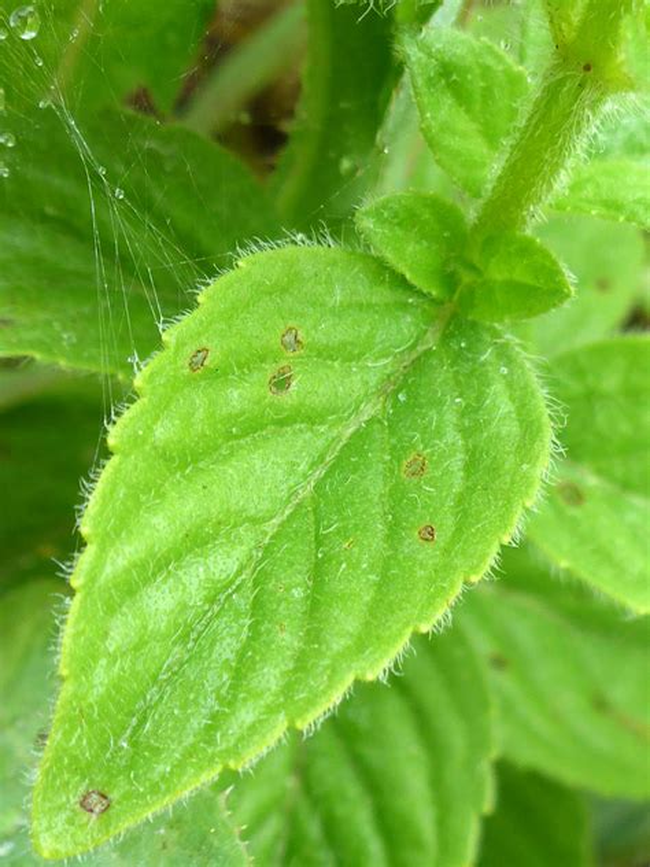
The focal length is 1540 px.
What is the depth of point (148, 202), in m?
0.120
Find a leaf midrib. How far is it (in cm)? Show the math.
Location: (280, 519)
Endpoints: (107, 757), (449, 305)
Apparent span = sqrt((449 - 107)**2 + (757 - 305)**2) = 567 px
Physical span ~ 3.9 cm
Depth = focal length * physical span / apparent span = 1540 * 3.9 / 567 = 10.6 cm
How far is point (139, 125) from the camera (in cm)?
11.8
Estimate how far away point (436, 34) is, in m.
0.115
